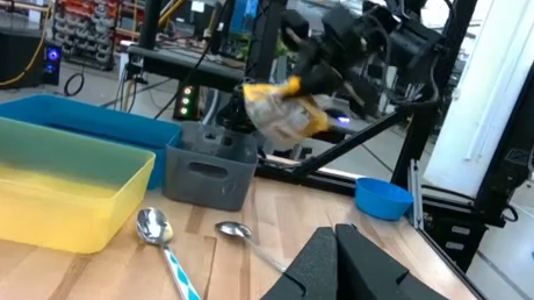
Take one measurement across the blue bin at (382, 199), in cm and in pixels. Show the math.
True size ≈ 10.2 cm
Edge pixels: (355, 191), (407, 208)
Size in pixels = sqrt((407 - 355)^2 + (208 - 191)^2) = 55 px
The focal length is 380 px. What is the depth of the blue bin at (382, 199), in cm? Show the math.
Distance from the camera = focal length * true size / size in pixels = 380 * 10.2 / 55 = 70.5 cm
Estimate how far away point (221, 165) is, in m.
0.539
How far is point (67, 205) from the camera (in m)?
0.361
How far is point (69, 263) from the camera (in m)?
0.366
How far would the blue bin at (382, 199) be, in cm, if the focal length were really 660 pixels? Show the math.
Distance from the camera = focal length * true size / size in pixels = 660 * 10.2 / 55 = 122.4 cm
